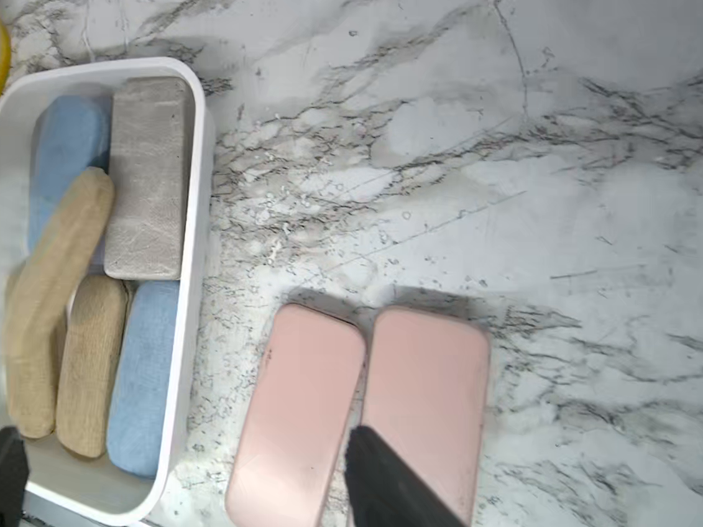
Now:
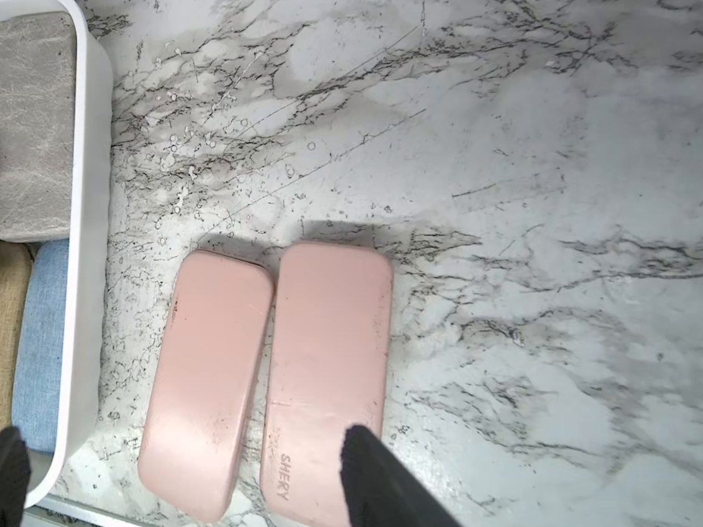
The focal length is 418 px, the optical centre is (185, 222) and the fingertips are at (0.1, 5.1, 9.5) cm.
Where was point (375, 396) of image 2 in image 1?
[468, 465]
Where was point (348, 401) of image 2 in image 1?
[438, 466]
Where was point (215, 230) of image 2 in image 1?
[306, 284]
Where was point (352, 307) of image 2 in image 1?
[446, 375]
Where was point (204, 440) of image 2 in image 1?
[292, 484]
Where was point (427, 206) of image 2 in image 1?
[525, 284]
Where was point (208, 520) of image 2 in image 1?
out of view
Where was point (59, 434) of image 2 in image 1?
[161, 462]
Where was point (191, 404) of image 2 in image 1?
[280, 449]
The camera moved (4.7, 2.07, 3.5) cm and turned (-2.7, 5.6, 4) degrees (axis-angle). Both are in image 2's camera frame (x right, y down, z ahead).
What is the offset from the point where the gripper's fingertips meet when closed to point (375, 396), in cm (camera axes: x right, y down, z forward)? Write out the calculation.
Same point in image 1: (468, 465)
Lens distortion: small
With the camera's turn undone = (468, 465) rotated by (2.7, -5.6, -4) degrees = (420, 409)
Disparity in x = 420 − 375 = 45 px
Pixels from centre = 420 − 185 = 235 px
Depth = (focal length × move right − pixels from centre × move ahead) ÷ disparity = (418 × 4.7 − 235 × 3.5) ÷ 45 = (1964.6 − 822.5) ÷ 45 = 1142.1 ÷ 45 = 25.4 cm
Right of the camera ≈ 11.5 cm
Down from the camera ≈ 9.9 cm
From the fingertips = (right, down, depth) − fingertips = (11.5, 9.9, 25.4) − (0.1, 5.1, 9.5) = (11.4, 4.8, 15.9) cm
Between the fingers? no
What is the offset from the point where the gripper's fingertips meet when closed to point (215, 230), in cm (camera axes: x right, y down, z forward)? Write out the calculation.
Same point in image 1: (306, 284)
Lens distortion: small
With the camera's turn undone = (306, 284) rotated by (2.7, -5.6, -4) degrees = (266, 256)
Disparity in x = 266 − 215 = 51 px
Pixels from centre = 266 − 185 = 81 px
Depth = (focal length × move right − pixels from centre × move ahead) ÷ disparity = (418 × 4.7 − 81 × 3.5) ÷ 51 = (1964.6 − 283.5) ÷ 51 = 1681.1 ÷ 51 = 33.0 cm
Right of the camera = (x − centre x) × depth ÷ focal length = (215 − 185) × 33.0 ÷ 418 = 2.4 cm
Down from the camera = (y − centre y) × depth ÷ focal length = (230 − 222) × 33.0 ÷ 418 = 0.6 cm
From the fingertips = (right, down, depth) − fingertips = (2.4, 0.6, 33.0) − (0.1, 5.1, 9.5) = (2.3, -4.5, 23.5) cm
Between the fingers? no
